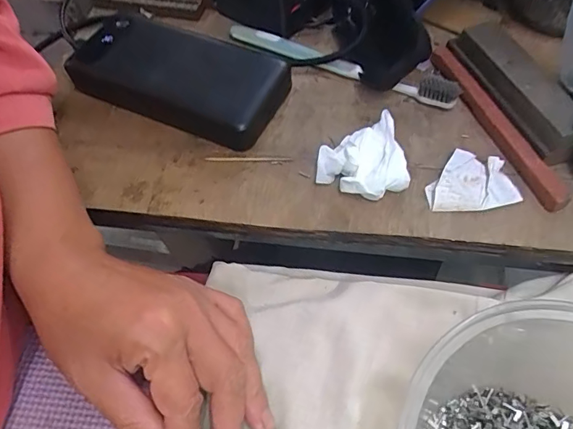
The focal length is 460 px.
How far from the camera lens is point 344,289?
10.83 inches

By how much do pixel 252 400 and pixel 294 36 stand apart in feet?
0.878

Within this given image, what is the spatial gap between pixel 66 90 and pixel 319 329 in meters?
0.262

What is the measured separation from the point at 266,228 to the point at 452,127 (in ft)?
0.473

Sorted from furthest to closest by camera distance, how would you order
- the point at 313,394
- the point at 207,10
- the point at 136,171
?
1. the point at 207,10
2. the point at 136,171
3. the point at 313,394

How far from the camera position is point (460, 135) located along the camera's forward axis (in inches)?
11.87

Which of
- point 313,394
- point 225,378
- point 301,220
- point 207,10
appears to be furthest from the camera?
point 207,10

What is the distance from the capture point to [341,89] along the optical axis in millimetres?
333

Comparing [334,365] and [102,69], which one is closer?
[334,365]

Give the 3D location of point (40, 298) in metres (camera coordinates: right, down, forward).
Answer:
(-0.119, 0.041, 0.221)

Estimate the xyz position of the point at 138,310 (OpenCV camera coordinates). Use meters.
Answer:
(-0.068, 0.044, 0.207)

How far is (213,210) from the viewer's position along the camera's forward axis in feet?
0.923

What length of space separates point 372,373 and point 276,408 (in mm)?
55

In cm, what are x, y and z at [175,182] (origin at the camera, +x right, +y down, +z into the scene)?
(-7.2, -2.1, 29.6)

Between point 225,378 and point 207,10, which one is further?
point 207,10

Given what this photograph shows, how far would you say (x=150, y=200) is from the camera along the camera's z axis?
0.955 feet

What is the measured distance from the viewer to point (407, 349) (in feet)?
0.822

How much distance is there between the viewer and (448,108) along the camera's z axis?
0.315m

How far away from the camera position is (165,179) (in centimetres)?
29.8

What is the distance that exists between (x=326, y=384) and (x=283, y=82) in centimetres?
20.5

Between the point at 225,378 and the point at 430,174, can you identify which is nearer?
the point at 225,378

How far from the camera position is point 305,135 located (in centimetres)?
31.6

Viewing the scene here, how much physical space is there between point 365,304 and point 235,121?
5.52 inches
